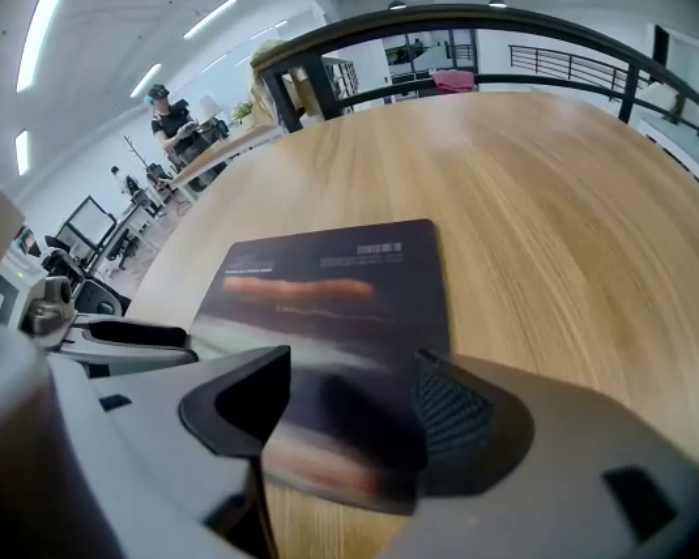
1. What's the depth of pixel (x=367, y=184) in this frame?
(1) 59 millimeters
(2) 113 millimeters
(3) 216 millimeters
(3)
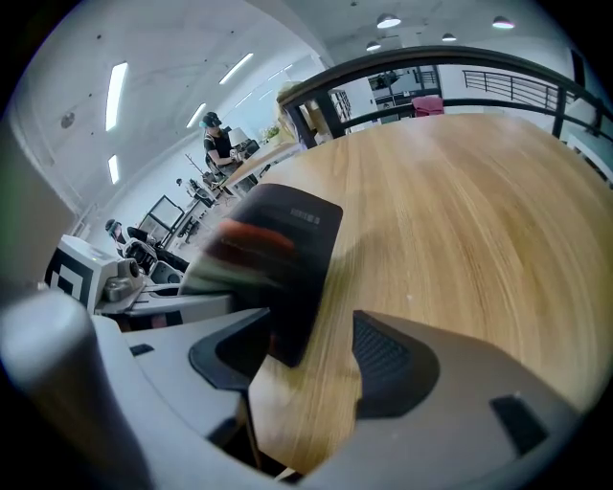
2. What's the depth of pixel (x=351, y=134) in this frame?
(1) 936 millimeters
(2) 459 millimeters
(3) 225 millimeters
(2)
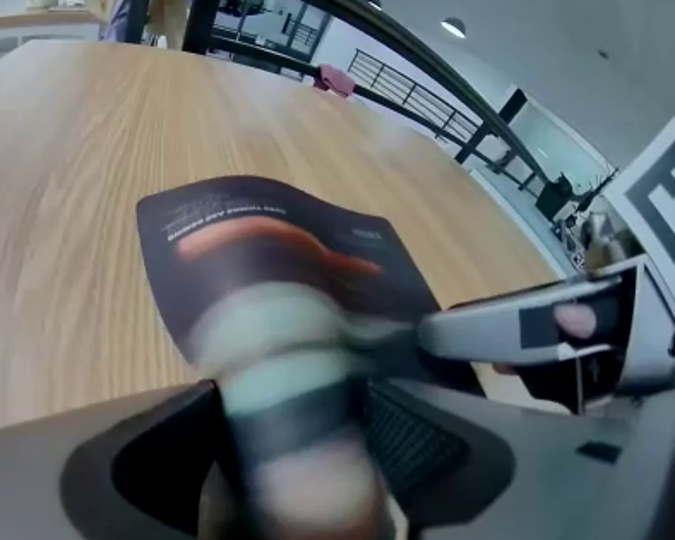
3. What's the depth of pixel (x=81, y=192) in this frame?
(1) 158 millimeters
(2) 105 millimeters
(2)
